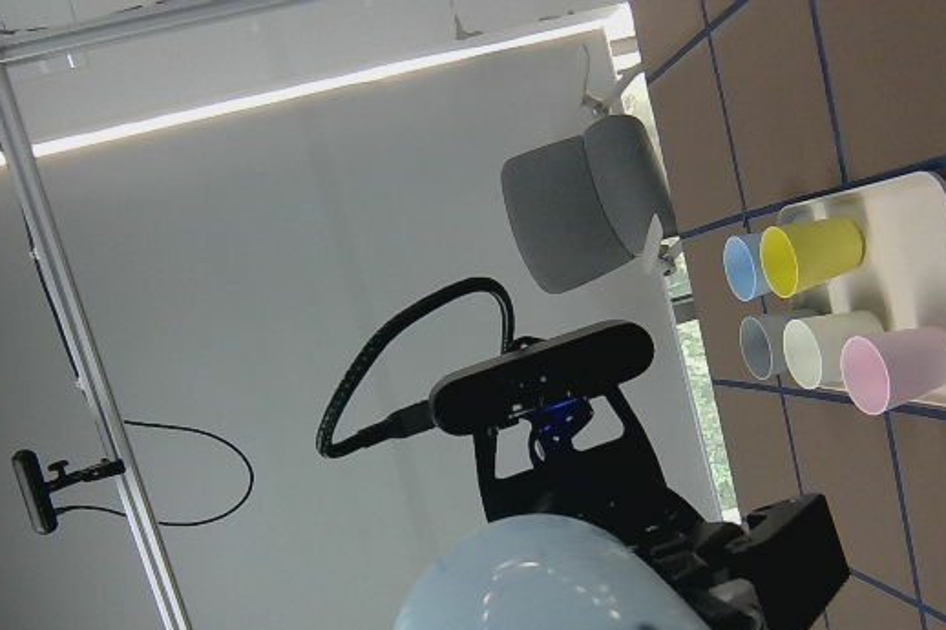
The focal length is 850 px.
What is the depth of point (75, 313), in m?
1.186
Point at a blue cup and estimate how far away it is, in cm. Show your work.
Position in the image: (742, 251)
Edges: (739, 237), (750, 298)
Size in the image = √((750 - 739)² + (298 - 237)²) = 62 px
Real size ≈ 7.1 cm
Distance from the camera = focal length · real size / size in the image = 850 · 7.1 / 62 = 97.3 cm
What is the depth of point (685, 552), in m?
0.248
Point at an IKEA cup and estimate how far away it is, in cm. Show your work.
Position in the image: (892, 369)
Edges: (896, 330), (906, 401)
Size in the image = √((906 - 896)² + (401 - 330)²) = 72 px
Real size ≈ 6.7 cm
Distance from the camera = focal length · real size / size in the image = 850 · 6.7 / 72 = 79.1 cm
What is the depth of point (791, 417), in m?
1.154
